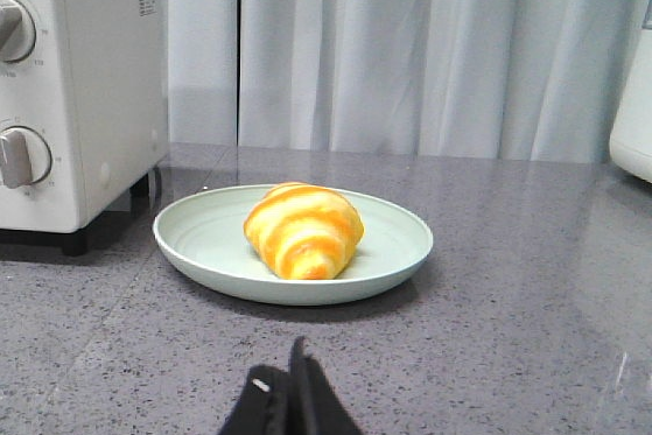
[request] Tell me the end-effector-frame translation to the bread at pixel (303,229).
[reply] Right by 1.6 cm; down by 4.4 cm; forward by 24.9 cm
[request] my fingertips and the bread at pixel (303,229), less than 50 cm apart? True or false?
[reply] True
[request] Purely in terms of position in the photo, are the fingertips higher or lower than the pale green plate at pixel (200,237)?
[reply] Lower
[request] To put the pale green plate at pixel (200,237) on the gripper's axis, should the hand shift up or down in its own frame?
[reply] Down
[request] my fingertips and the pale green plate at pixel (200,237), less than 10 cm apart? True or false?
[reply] False
